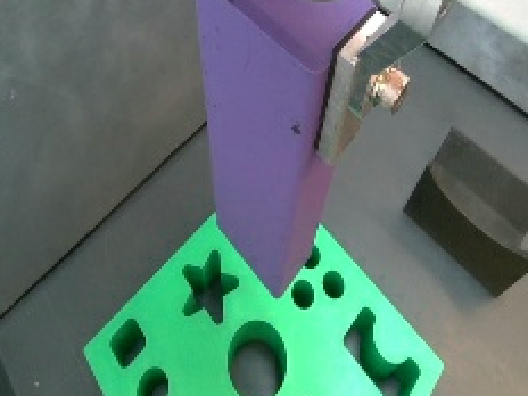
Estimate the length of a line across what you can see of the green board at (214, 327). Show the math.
True span ≈ 27.2 cm
Edges: (105, 327), (410, 327)
Span in the image = 410 - 105 = 305 px
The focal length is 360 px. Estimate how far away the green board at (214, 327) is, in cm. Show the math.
Distance from the camera = focal length * true span / span in the image = 360 * 27.2 / 305 = 32.1 cm
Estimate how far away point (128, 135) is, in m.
0.424
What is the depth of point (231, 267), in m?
0.341
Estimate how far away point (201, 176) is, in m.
0.451
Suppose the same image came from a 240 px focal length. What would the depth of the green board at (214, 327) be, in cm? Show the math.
Distance from the camera = focal length * true span / span in the image = 240 * 27.2 / 305 = 21.4 cm
